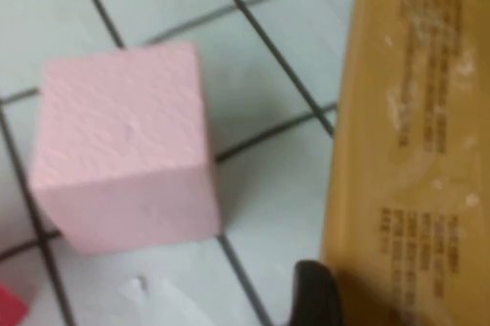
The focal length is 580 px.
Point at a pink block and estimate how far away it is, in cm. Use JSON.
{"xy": [122, 177], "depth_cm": 11.8}
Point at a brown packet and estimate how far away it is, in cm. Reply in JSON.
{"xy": [431, 230], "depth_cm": 12.8}
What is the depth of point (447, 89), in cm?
14.6
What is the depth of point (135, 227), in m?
0.136
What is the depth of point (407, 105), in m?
0.145
